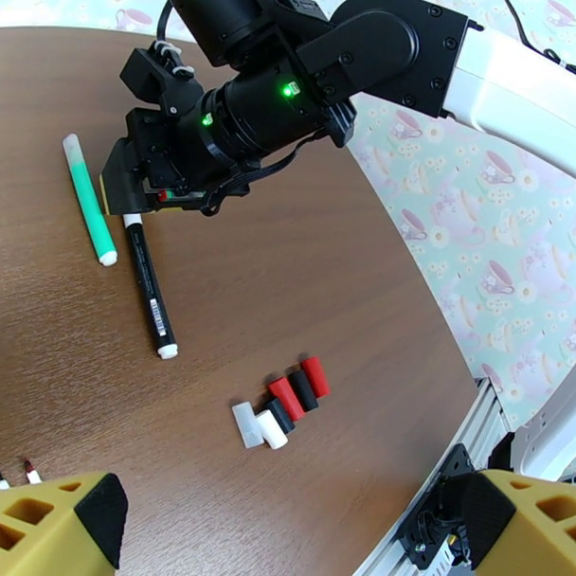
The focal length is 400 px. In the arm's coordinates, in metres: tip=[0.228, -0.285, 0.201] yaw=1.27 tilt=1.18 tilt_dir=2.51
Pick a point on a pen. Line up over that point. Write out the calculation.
Pen: at (167, 347)
Going straight down, the gripper lands at: (115, 502)
Error right in the image ≈ 0.019 m
Error up in the image ≈ 0.120 m
Image right, in the arm's axes = (cos(yaw), sin(yaw)) = (cos(1.27), sin(1.27)) = (0.296, 0.955)
Image up, in the arm's axes = (-sin(yaw), cos(yaw)) = (-0.955, 0.296)
Move = error right × image right + error up × image up = 0.019 × (0.296, 0.955) + 0.120 × (-0.955, 0.296) = (-0.109, 0.054) m
Target = tip + move = (0.228, -0.285) + (-0.109, 0.054) = (0.119, -0.231) m
Distance to move = √((-0.109)² + 0.054²) = 0.122 m
Lined up already (within 0.02 m)? 0.122 ≥ 0.02, so no
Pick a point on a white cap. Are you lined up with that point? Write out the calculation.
White cap: at (272, 430)
Going straight down, the gripper lands at: (115, 502)
Error right in the image ≈ 0.117 m
Error up in the image ≈ 0.076 m
Image right, in the arm's axes = (cos(yaw), sin(yaw)) = (cos(1.27), sin(1.27)) = (0.296, 0.955)
Image up, in the arm's axes = (-sin(yaw), cos(yaw)) = (-0.955, 0.296)
Move = error right × image right + error up × image up = 0.117 × (0.296, 0.955) + 0.076 × (-0.955, 0.296) = (-0.038, 0.134) m
Target = tip + move = (0.228, -0.285) + (-0.038, 0.134) = (0.190, -0.151) m
Distance to move = √((-0.038)² + 0.134²) = 0.139 m
Lined up (within 0.02 m)? 0.139 ≥ 0.02, so no
